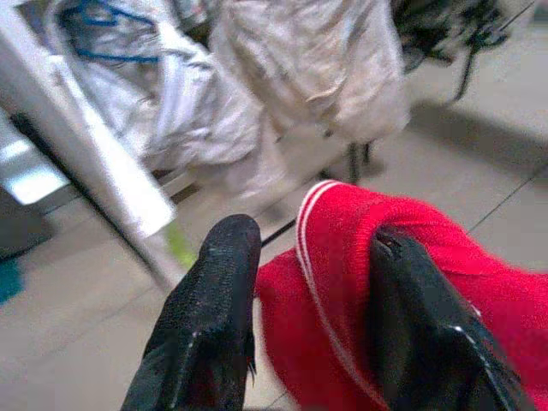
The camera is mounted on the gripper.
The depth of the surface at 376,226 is 8.2 cm.
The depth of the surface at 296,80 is 77.0 cm.
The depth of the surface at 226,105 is 58.8 cm.
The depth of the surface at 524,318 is 7.7 cm.
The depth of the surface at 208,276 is 6.8 cm.
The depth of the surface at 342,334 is 8.4 cm.
